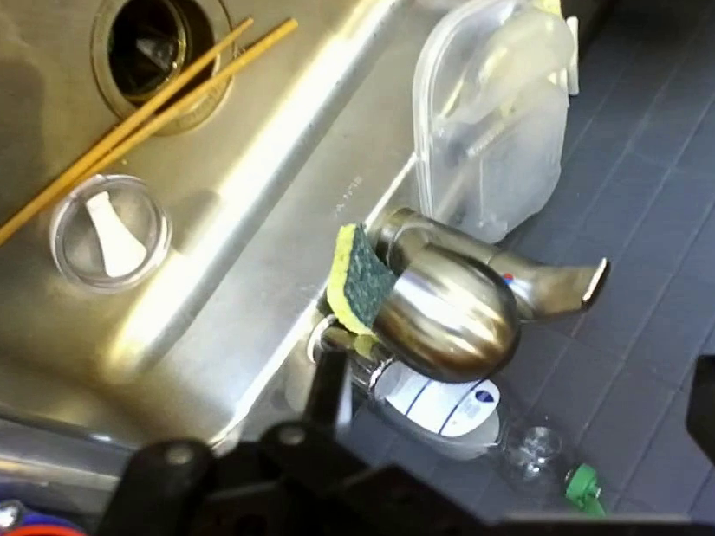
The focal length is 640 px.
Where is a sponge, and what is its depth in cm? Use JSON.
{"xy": [362, 280], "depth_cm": 46.7}
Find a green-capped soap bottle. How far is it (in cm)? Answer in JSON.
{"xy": [450, 410], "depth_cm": 52.5}
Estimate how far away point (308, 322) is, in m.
0.494
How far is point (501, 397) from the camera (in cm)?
57.1
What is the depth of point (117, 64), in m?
0.430
